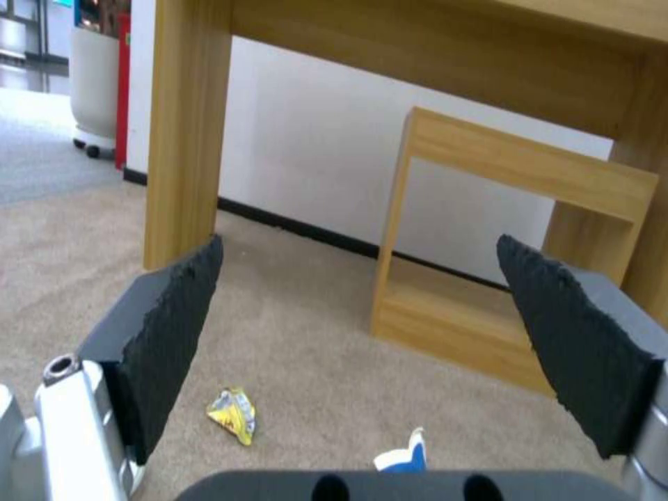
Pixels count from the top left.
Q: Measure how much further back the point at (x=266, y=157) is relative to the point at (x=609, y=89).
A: ~48.9 cm
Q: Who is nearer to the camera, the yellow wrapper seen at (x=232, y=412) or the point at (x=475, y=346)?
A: the yellow wrapper seen at (x=232, y=412)
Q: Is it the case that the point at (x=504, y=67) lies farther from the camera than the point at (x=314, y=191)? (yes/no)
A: no
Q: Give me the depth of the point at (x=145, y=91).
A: ~143.0 cm
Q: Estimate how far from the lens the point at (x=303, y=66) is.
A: ~135.2 cm
